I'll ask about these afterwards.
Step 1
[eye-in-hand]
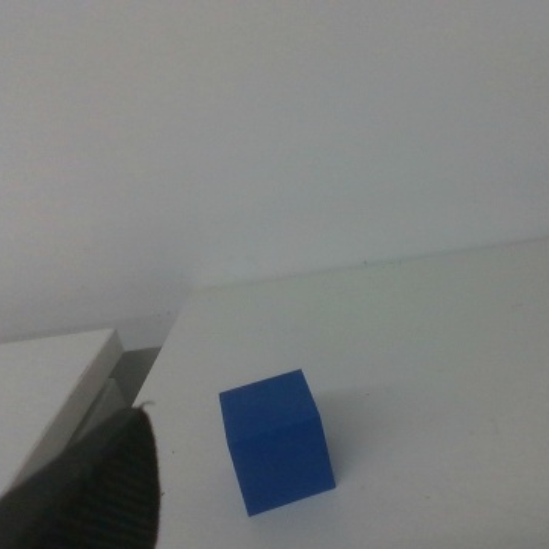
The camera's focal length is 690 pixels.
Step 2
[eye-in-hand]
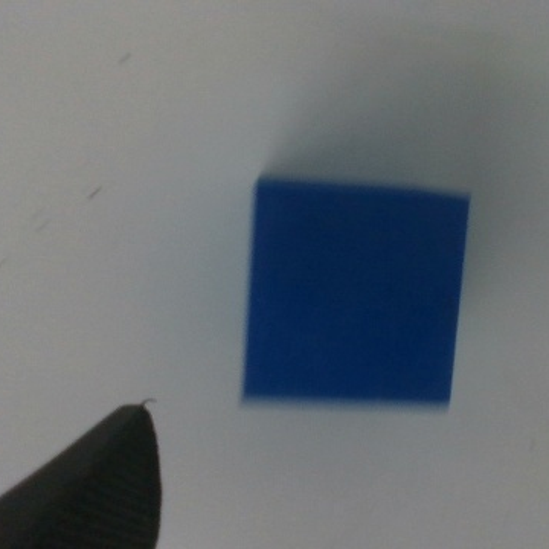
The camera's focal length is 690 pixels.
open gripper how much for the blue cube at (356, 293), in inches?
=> For the blue cube at (356, 293), the width is 2 inches.
